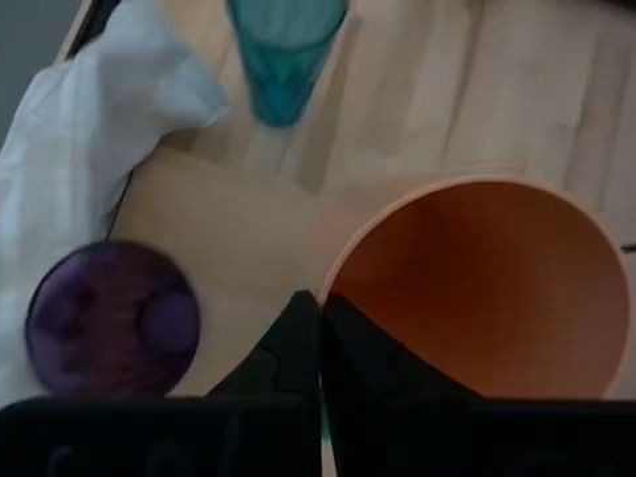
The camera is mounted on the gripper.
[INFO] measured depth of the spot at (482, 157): 48.9 cm.
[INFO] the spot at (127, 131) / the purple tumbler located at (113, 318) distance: 16.2 cm.
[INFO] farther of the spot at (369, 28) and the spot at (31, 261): The spot at (369, 28).
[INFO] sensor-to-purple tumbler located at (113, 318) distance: 22.9 cm.
